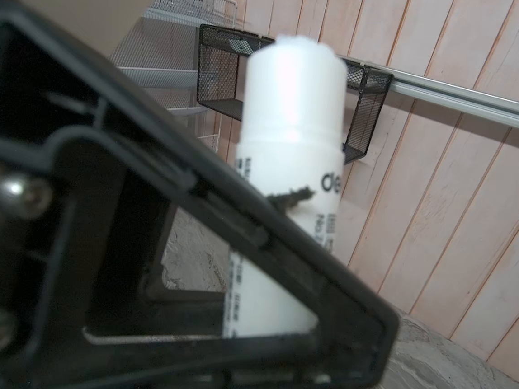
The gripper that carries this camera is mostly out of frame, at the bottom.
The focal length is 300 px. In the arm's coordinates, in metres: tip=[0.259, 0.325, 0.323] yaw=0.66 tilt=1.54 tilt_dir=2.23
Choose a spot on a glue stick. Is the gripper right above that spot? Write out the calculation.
Glue stick: at (292, 137)
Going straight down, the gripper lands at: (269, 387)
Error right in the picture ≈ -0.008 m, after correcting for the viewing angle (in raw pixels, the point is right of the landing spot)
Error up in the picture ≈ 0.003 m
Picture right, in the arm's axes = (cos(yaw), sin(yaw)) = (cos(0.66), sin(0.66)) = (0.790, 0.613)
Picture up, in the arm's axes = (-sin(yaw), cos(yaw)) = (-0.613, 0.790)
Move = error right * picture right + error up * picture up = -0.008 * (0.790, 0.613) + 0.003 * (-0.613, 0.790) = (-0.008, -0.003) m
Goal = tip + move = (0.259, 0.325) + (-0.008, -0.003) = (0.251, 0.322) m
Distance to move = sqrt((-0.008)^2 + (-0.003)^2) = 0.009 m
Lined up (within 0.02 m)? 0.009 < 0.02, so yes
